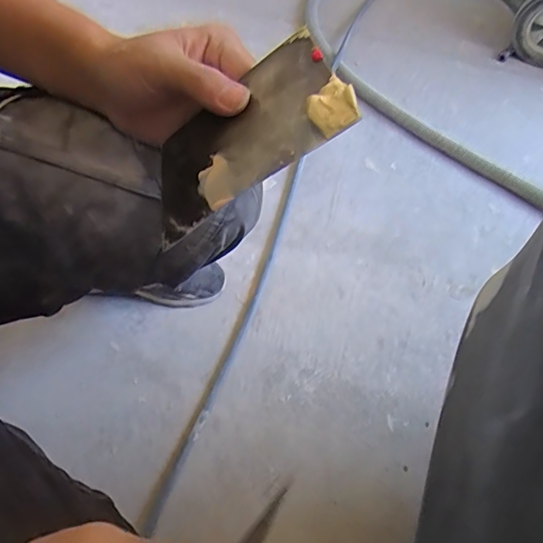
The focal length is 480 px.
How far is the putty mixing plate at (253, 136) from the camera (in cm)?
26.4
